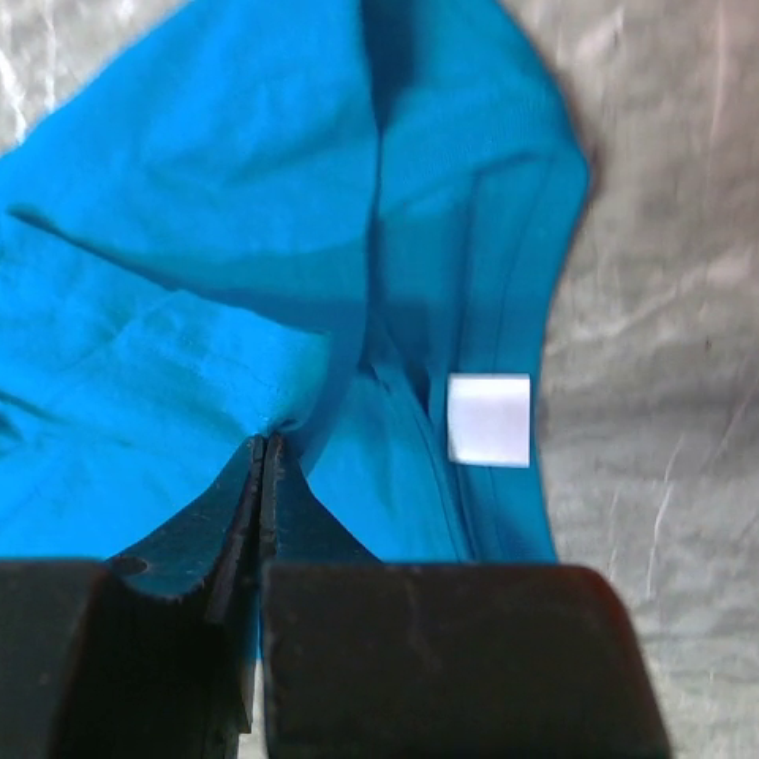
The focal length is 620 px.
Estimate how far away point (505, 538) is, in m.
0.188
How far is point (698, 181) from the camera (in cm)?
15.2
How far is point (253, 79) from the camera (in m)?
0.186
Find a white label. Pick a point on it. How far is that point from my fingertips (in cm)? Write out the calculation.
Where the fingertips would meet: pixel (267, 453), depth ≈ 14.9 cm
White label: pixel (489, 404), depth ≈ 18.0 cm
Forward = object depth - fingertip depth = 18.0 - 14.9 = 3.1 cm
Right of the fingertips ≈ 6.3 cm
Down from the fingertips ≈ -1.0 cm
Distance = √(forward² + right² + down²) = √(3.1² + 6.3² + (-1.0)²) = 7.1 cm
